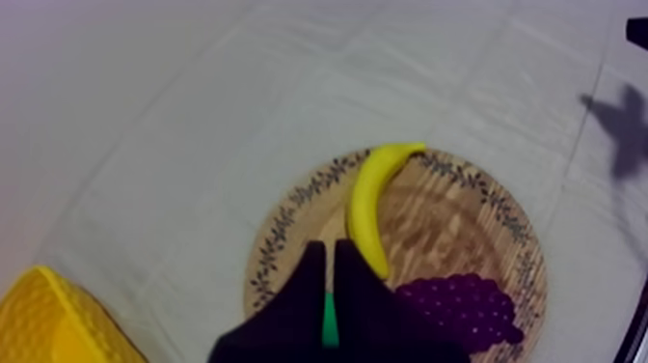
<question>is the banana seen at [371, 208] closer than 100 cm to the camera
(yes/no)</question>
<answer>Yes.</answer>
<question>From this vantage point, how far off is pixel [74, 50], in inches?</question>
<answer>18.3 in.</answer>
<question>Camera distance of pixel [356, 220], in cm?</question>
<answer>39.5 cm.</answer>
